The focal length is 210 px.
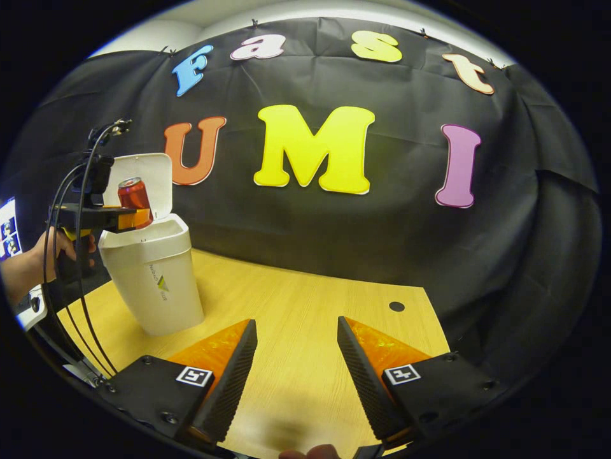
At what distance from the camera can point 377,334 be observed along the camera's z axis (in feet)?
0.359

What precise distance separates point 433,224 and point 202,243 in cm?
85.4

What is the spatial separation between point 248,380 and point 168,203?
1.688 feet

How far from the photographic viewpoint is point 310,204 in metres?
0.604

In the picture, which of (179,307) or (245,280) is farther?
(245,280)

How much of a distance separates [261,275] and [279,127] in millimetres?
562

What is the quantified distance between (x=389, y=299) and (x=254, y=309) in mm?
428

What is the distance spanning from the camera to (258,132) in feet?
1.872

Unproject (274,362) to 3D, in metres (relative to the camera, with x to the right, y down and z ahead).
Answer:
(-0.064, 0.325, 0.348)

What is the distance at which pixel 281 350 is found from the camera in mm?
384

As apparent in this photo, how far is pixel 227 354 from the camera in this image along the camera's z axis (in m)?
0.089

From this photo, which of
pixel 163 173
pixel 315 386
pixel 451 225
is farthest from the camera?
pixel 451 225

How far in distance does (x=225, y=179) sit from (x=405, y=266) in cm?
70.0

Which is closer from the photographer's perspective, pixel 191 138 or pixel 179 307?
pixel 179 307

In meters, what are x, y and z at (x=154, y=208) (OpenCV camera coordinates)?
(-0.393, -0.068, 0.424)

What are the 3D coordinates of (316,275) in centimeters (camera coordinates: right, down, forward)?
(4.1, 18.9, 71.9)

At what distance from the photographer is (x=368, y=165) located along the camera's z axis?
20.93 inches

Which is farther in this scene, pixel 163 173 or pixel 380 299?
pixel 380 299

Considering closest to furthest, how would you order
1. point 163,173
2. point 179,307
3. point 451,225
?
1. point 179,307
2. point 163,173
3. point 451,225

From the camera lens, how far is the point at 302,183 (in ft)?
1.930

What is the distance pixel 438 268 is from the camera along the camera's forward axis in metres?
0.595

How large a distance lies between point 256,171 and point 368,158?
34.2cm

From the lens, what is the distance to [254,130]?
572mm
